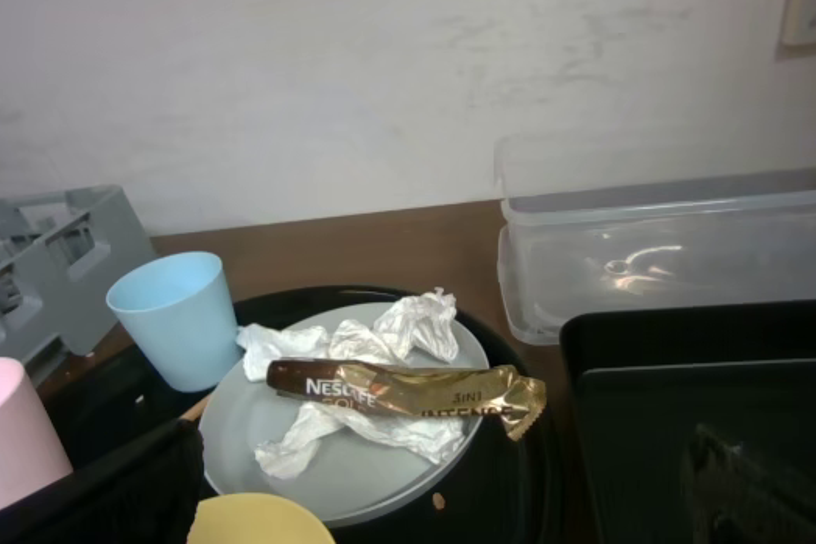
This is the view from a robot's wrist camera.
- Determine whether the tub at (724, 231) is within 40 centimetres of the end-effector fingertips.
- Yes
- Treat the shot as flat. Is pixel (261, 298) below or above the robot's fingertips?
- Above
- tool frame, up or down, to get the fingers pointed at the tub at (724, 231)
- Down
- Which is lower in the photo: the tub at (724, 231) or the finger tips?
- The finger tips
